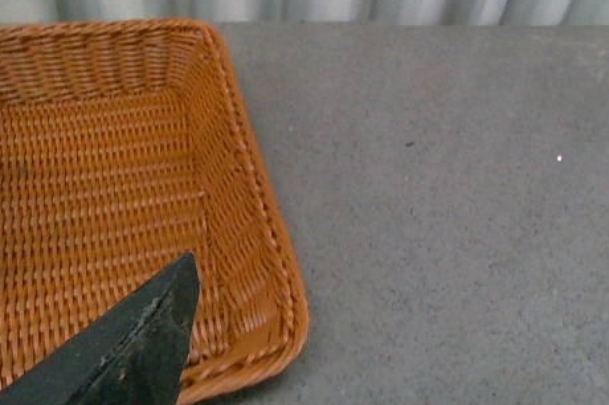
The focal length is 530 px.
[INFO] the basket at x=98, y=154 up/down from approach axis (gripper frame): down 145 mm
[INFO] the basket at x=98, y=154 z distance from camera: 420 mm
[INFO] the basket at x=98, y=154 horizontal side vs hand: left
